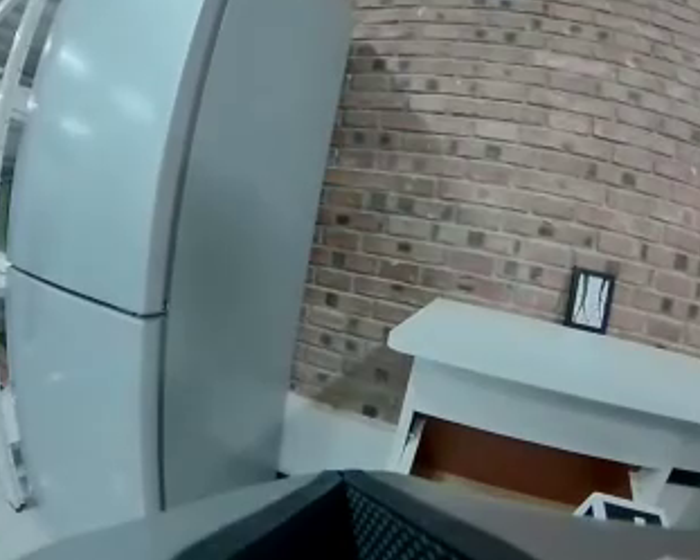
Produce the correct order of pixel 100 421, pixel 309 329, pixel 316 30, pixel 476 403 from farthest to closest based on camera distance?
pixel 309 329
pixel 316 30
pixel 100 421
pixel 476 403

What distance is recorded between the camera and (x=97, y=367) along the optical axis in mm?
439

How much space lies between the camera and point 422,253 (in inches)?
35.07

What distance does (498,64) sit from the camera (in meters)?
0.808

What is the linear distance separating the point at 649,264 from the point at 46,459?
59.57 inches

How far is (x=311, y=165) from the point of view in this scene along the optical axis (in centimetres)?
81.6

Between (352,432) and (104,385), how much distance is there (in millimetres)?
698

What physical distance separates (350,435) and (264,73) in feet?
3.062

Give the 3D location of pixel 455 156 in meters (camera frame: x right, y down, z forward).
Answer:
(0.278, -0.328, 0.856)

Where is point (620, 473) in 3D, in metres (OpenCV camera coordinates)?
(0.346, 0.238, 0.325)

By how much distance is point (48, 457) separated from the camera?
524 millimetres

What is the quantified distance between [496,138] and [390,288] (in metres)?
0.489

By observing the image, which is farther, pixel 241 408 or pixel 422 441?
pixel 241 408

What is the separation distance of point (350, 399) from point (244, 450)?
0.340 metres

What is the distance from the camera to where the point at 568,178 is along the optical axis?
76.9 cm

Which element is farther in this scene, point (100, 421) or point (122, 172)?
point (100, 421)

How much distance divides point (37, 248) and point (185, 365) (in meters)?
0.362

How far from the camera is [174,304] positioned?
0.474m

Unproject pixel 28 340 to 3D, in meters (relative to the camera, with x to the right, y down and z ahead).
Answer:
(-0.640, 0.110, 0.506)

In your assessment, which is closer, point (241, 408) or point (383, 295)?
point (241, 408)

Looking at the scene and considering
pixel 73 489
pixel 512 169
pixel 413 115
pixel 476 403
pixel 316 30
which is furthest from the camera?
pixel 413 115

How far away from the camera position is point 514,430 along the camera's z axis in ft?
1.077

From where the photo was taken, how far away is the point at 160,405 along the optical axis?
1.555 feet
